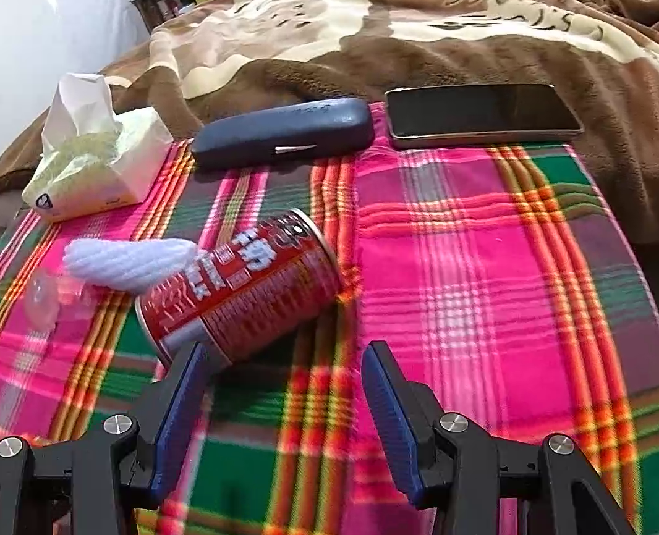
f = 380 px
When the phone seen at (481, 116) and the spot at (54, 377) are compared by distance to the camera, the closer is the spot at (54, 377).
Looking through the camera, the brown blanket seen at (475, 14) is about 24.0 inches away.
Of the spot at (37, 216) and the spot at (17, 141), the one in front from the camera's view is the spot at (37, 216).
